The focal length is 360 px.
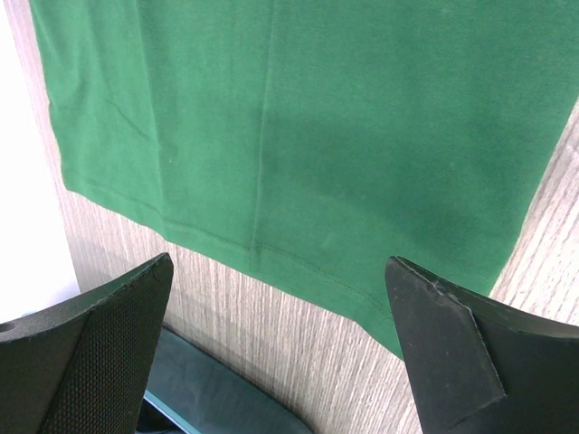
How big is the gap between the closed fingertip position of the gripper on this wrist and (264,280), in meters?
0.107

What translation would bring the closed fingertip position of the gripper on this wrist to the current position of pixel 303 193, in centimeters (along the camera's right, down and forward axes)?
(1.1, -3.3, 5.5)

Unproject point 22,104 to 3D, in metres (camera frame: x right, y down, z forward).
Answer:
(-0.249, -0.107, 0.327)

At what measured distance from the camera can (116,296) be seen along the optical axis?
3.86 inches

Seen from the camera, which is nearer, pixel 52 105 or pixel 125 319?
pixel 125 319

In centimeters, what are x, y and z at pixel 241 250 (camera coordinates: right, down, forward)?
(-3.5, 2.3, 25.2)

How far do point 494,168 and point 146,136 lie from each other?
224 millimetres

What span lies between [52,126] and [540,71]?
360 mm

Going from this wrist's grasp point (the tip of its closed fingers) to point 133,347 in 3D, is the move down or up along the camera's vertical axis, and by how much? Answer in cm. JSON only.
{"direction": "down", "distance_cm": 2.2}

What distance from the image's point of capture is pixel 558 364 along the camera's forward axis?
2.25 inches

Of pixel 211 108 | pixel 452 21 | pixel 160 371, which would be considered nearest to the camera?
pixel 452 21

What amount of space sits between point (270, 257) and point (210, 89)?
4.42 inches

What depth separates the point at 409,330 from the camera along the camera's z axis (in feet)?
0.400

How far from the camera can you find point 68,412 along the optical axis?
0.251 feet

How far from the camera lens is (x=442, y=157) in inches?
6.16

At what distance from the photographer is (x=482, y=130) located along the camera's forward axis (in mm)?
144

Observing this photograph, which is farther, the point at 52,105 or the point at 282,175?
the point at 52,105

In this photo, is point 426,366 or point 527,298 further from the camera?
point 527,298

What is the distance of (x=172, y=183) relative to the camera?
0.860 feet

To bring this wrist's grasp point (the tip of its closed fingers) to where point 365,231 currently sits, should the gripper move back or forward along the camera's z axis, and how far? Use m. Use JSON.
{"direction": "forward", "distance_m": 0.043}

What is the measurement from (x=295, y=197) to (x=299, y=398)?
0.578 feet

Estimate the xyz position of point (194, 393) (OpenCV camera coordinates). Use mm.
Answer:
(-76, 139, 280)

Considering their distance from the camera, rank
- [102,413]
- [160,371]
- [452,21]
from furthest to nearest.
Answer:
[160,371] → [452,21] → [102,413]

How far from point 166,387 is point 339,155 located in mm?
223

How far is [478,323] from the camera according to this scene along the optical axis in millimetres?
81

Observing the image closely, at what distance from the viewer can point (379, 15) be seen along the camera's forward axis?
0.481 feet

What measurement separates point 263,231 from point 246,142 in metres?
0.059
